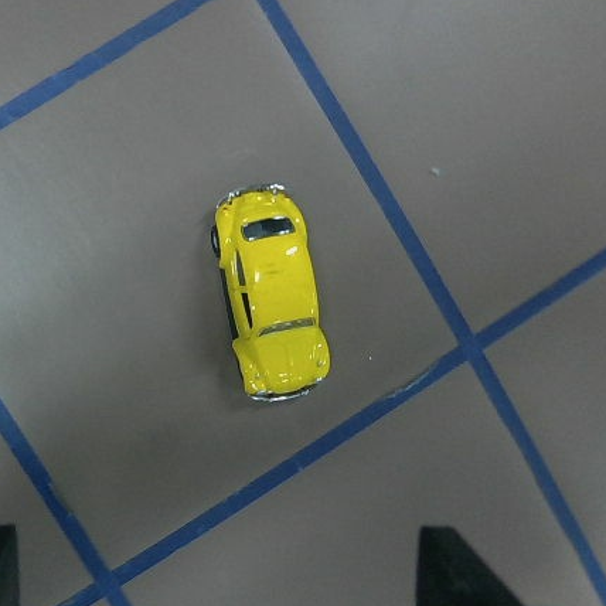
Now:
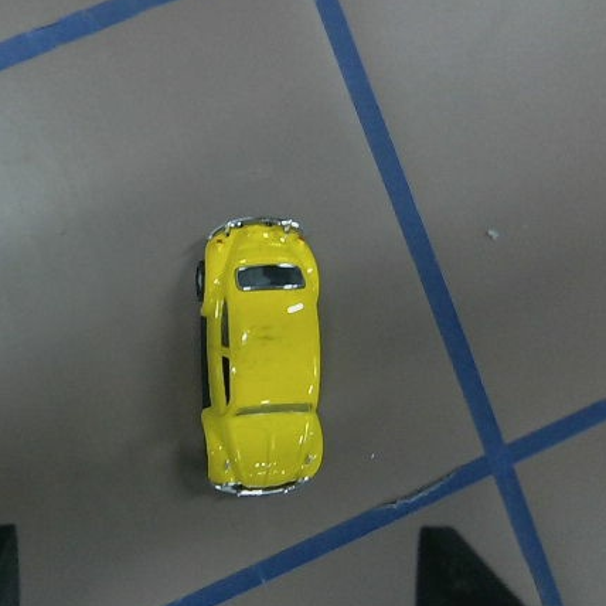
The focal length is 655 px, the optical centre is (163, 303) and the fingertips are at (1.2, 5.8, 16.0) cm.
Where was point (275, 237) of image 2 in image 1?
[266, 198]
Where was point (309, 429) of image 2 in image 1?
[316, 340]
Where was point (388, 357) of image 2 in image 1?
[369, 278]
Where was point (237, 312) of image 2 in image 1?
[247, 257]
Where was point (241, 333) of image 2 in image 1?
[253, 272]
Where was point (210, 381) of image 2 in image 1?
[235, 316]
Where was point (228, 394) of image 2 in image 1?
[251, 321]
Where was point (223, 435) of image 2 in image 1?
[251, 354]
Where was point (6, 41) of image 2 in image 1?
[38, 85]
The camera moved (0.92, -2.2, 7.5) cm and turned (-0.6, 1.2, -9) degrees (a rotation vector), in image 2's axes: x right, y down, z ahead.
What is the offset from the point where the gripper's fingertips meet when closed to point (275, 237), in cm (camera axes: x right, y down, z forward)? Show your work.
Match in image 1: (266, 198)
Lens distortion: small
Without the rotation = (266, 198) rotated by (0.6, -1.2, 9) degrees = (268, 208)
Disparity in y = 208 − 237 = -29 px
Pixels from centre = 208 − 303 = -95 px
Depth = (focal length × move down − pixels from centre × move ahead) / disparity = (655 × (-2.2) − (-95) × 7.5) / (-29) = (-1441 − (-712.5)) / (-29) = -728.5 / (-29) = 25.1 cm
Right of the camera = (x − centre x) × depth / focal length = (275 − 163) × 25.1 / 655 = 4.3 cm
Down from the camera = (y − centre y) × depth / focal length = (237 − 303) × 25.1 / 655 = -2.5 cm
Offset = (right, down, depth) − fingertips = (4.3, -2.5, 25.1) − (1.2, 5.8, 16.0) = (3.1, -8.3, 9.1) cm
Would closing now pinch that exact spot? no
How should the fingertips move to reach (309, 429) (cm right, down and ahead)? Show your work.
Match in image 1: (316, 340)
Lens distortion: small
Without the rotation = (316, 340) rotated by (0.6, -1.2, 9) degrees = (294, 355)
Disparity in y = 355 − 429 = -74 px
Pixels from centre = 355 − 303 = 52 px
Depth = (focal length × move down − pixels from centre × move ahead) / disparity = (655 × (-2.2) − 52 × 7.5) / (-74) = (-1441 − 390) / (-74) = -1831 / (-74) = 24.7 cm
Right of the camera = (x − centre x) × depth / focal length = (309 − 163) × 24.7 / 655 = 5.5 cm
Down from the camera = (y − centre y) × depth / focal length = (429 − 303) × 24.7 / 655 = 4.8 cm
Offset = (right, down, depth) − fingertips = (5.5, 4.8, 24.7) − (1.2, 5.8, 16.0) = (4.3, -1.0, 8.7) cm
Would closing now pinch that exact spot? no
